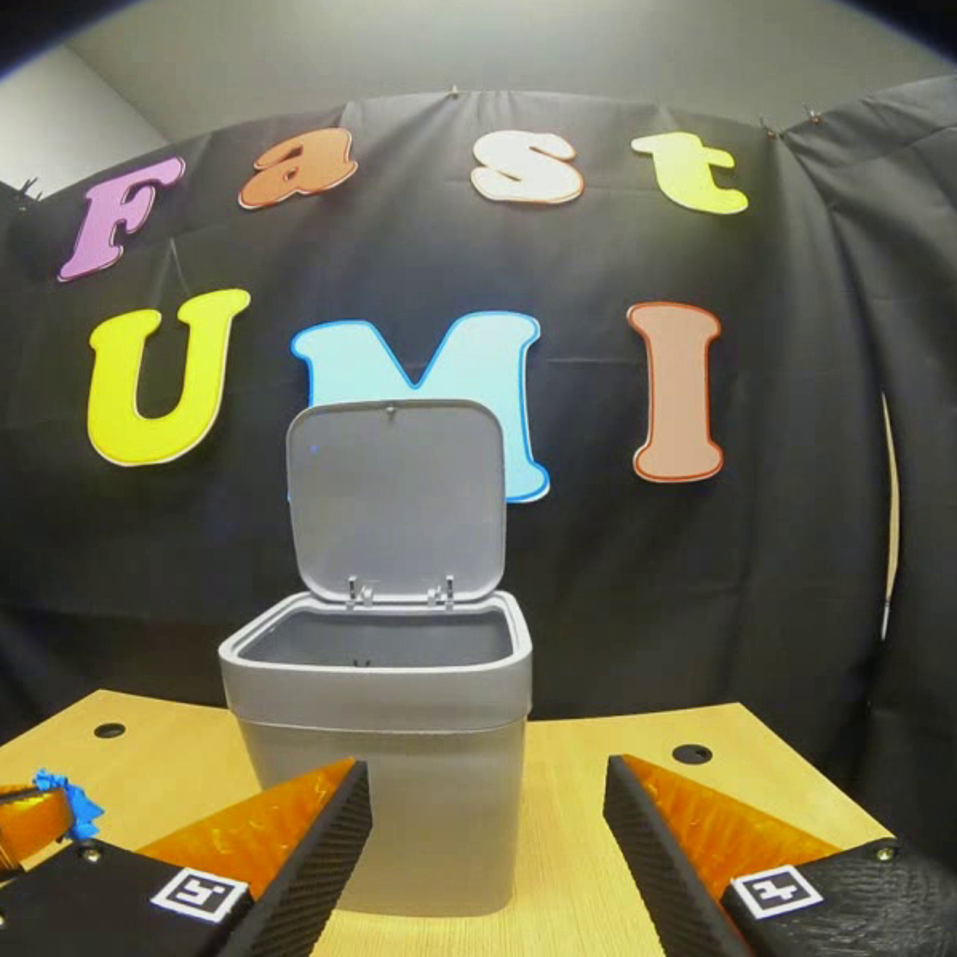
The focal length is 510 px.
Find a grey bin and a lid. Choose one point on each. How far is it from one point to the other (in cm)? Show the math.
Grey bin: pixel (365, 636), depth ≈ 46.6 cm
Lid: pixel (393, 460), depth ≈ 42.4 cm
Gap in the image plane ≈ 18.2 cm
Depth gap = 46.6 - 42.4 = 4.2 cm
Distance = sqrt(gap in the image plane^2 + depth gap^2) = sqrt(18.2^2 + 4.2^2) = 18.7 cm
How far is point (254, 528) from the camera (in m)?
0.656
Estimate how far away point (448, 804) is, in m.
0.285
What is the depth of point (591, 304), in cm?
62.4
